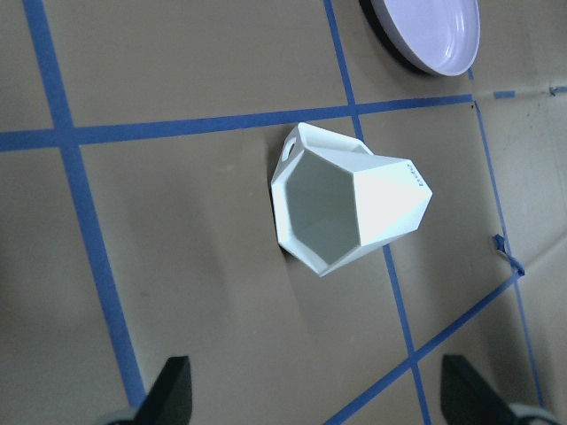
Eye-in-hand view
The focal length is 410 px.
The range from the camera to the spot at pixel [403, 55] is 412 mm.
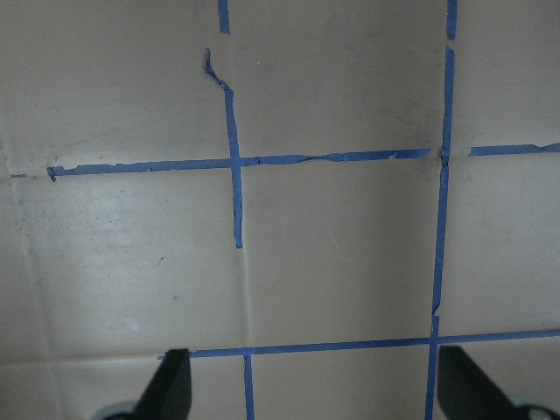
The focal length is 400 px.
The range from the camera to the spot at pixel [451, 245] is 484 mm.
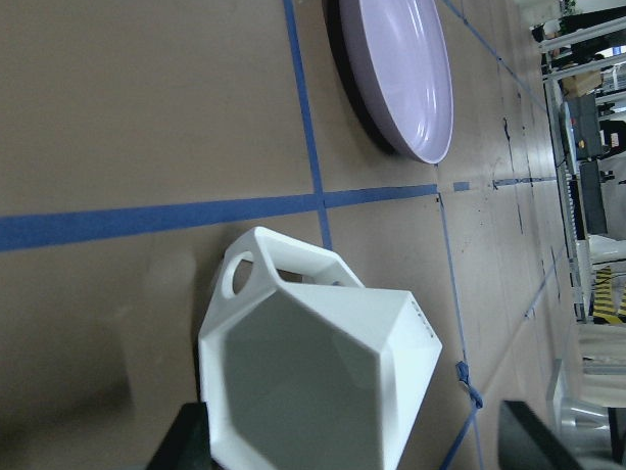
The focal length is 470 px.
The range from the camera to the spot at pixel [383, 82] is 377 mm.
